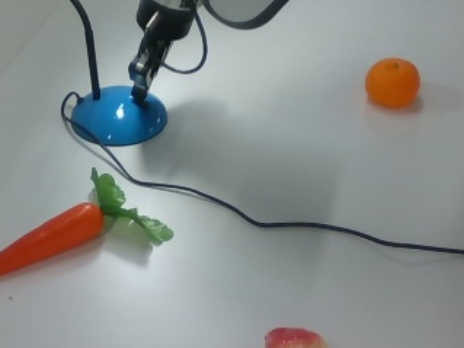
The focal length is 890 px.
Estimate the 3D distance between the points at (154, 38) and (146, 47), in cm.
2.0
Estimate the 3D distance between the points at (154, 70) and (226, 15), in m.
0.235
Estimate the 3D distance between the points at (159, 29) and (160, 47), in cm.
4.4
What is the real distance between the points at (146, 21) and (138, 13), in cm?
1.8
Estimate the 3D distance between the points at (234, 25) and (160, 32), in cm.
16.2
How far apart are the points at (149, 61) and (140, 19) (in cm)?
6.1
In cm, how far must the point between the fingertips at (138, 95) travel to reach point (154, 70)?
6.9
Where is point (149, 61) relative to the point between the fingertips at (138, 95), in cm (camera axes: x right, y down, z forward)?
1.3, -3.9, -8.3
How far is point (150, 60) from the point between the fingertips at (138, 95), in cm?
9.9
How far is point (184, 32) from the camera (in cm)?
114.5
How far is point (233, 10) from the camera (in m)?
0.967
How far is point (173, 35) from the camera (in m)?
1.138
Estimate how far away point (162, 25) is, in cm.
112.5
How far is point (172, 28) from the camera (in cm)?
112.8
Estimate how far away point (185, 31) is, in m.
1.144
